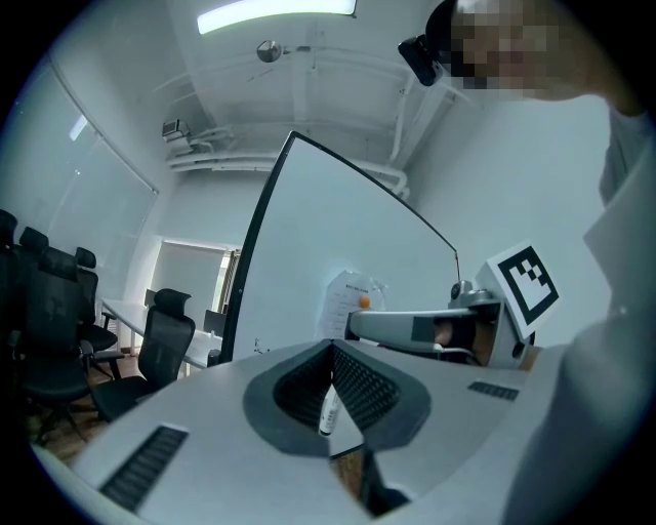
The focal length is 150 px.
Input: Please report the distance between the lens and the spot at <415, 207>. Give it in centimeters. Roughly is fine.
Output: 194 cm.
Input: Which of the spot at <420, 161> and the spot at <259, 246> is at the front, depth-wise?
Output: The spot at <259, 246>.
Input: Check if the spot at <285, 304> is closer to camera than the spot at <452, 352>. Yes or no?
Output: No.
